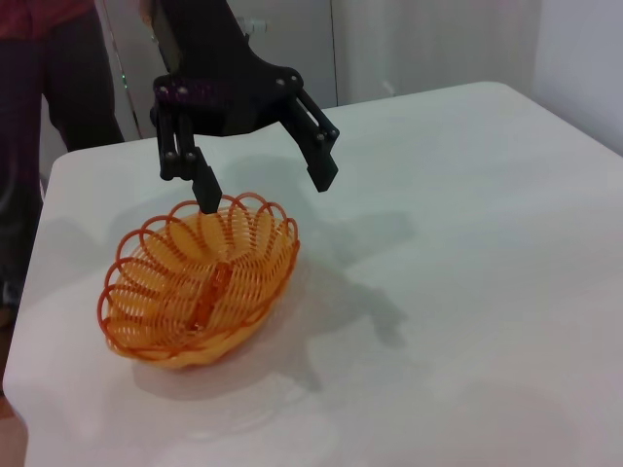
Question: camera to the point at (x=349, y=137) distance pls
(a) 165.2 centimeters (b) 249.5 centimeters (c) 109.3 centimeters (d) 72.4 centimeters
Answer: d

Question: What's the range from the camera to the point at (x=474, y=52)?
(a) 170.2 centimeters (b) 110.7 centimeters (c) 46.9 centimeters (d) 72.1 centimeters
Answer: b

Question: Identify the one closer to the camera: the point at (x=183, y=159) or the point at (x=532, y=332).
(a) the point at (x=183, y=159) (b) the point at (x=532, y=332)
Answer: a

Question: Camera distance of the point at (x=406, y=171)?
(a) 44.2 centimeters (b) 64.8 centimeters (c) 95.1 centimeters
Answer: b

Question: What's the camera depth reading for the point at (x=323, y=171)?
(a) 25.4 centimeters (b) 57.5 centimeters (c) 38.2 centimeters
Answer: c

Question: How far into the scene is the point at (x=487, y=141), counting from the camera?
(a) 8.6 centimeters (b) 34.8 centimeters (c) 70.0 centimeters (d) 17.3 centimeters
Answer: c

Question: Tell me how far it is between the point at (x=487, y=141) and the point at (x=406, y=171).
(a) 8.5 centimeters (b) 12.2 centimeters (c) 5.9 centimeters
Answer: b

